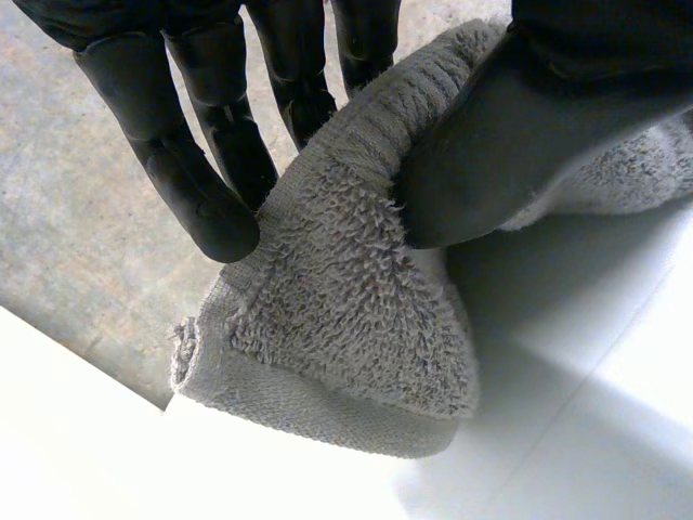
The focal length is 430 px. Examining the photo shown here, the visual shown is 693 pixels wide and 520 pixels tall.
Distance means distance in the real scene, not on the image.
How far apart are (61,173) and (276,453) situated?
1.588 feet

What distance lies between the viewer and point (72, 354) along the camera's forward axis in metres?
0.58

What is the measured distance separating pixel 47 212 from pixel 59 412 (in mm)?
266

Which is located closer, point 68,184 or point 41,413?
point 41,413

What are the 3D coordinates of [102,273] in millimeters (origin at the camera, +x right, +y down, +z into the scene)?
(-346, 14, 596)

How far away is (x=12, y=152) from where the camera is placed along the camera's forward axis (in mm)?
541

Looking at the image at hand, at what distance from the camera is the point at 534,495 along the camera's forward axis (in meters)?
0.16

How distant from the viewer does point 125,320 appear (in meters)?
0.61

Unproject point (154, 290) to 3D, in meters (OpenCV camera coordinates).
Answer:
(-0.283, 0.040, 0.621)

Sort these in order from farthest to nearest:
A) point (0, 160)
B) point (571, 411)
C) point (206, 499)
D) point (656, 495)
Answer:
1. point (0, 160)
2. point (206, 499)
3. point (571, 411)
4. point (656, 495)

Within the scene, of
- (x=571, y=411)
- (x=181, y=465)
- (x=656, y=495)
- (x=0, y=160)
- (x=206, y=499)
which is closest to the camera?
(x=656, y=495)

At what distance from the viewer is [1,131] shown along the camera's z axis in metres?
0.53

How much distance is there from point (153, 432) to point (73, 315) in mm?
202

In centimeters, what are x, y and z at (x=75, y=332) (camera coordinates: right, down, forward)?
(-38.6, 9.7, 59.7)

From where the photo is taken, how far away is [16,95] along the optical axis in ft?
1.75

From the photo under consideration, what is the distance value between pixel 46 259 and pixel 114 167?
0.508 feet

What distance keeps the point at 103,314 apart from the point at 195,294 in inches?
5.06

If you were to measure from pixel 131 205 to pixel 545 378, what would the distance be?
579mm

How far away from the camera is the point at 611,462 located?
0.15 meters

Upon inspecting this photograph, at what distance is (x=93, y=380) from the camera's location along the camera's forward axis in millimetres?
567

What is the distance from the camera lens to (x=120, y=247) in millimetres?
599

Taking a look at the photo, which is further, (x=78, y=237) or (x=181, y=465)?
(x=78, y=237)

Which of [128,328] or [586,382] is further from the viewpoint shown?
[128,328]
